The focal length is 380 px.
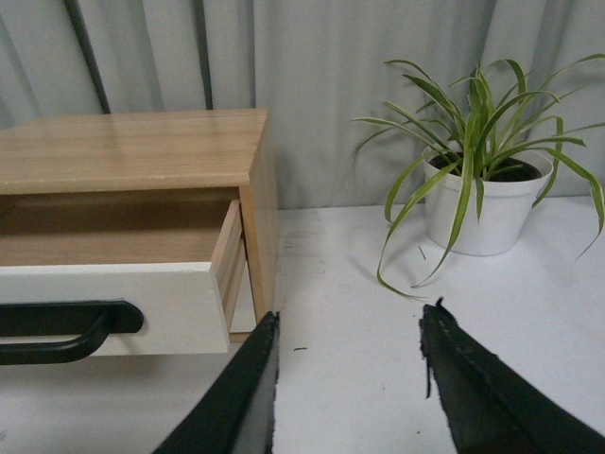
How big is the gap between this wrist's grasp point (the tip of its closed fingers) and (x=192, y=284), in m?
0.156

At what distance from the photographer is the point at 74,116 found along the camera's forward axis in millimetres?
551

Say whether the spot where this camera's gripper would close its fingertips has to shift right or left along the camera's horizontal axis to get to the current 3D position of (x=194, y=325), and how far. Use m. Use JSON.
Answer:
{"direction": "left", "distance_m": 0.082}

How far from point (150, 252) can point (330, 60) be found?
39.1 centimetres

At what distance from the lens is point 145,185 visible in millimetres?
328

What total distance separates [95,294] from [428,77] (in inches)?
21.39

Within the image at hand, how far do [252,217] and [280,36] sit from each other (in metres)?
0.333

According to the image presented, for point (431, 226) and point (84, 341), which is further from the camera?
point (431, 226)

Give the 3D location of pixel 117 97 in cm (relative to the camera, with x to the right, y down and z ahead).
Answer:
(-28.7, -20.7, 57.8)

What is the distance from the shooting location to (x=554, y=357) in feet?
1.339

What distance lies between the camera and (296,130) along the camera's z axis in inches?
24.68

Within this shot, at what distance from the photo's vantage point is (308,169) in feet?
2.207

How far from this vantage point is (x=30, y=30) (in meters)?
0.524

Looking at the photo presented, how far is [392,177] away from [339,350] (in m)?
0.369

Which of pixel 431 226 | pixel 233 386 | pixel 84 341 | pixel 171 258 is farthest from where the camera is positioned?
pixel 431 226

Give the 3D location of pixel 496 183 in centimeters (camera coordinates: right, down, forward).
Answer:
(25.3, -6.4, 48.9)

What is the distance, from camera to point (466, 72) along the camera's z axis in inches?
23.30

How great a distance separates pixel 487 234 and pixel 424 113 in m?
0.223

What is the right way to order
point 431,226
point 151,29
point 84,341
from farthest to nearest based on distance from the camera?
1. point 431,226
2. point 151,29
3. point 84,341

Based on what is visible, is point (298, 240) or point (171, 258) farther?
point (298, 240)

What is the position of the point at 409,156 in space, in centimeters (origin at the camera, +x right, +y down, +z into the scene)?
(18.8, -13.2, 66.1)

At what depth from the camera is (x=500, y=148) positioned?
0.556 m

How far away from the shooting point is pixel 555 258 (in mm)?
561

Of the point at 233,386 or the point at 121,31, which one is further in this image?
the point at 121,31

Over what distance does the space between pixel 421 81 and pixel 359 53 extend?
107 millimetres

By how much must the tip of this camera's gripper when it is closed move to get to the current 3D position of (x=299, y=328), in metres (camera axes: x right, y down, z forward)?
(-0.012, 0.095, 0.358)

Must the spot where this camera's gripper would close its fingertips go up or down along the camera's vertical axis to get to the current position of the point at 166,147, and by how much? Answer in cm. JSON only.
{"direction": "up", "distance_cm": 11.3}
